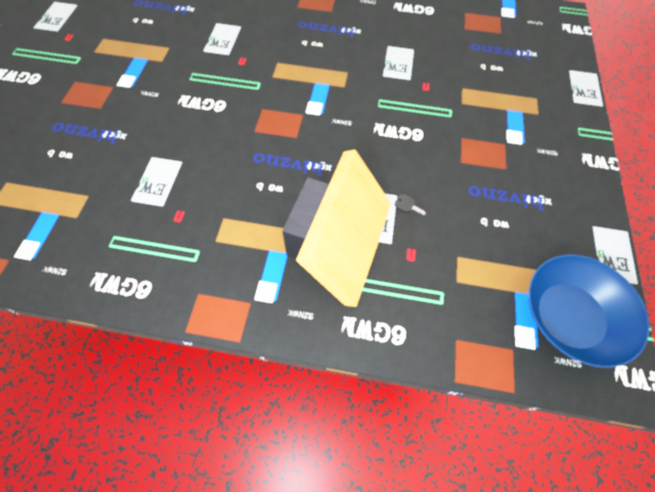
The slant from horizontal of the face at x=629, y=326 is 50°.
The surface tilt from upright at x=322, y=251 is 34°.
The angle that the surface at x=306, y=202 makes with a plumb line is 90°.
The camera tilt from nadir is 27°.
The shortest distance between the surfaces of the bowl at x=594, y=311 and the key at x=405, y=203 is 16 cm.
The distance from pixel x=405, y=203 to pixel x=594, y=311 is 28 cm.
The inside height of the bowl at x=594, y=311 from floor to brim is 3 cm.
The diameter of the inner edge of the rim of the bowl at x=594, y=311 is 14 cm.
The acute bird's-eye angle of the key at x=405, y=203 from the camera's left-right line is 34°.
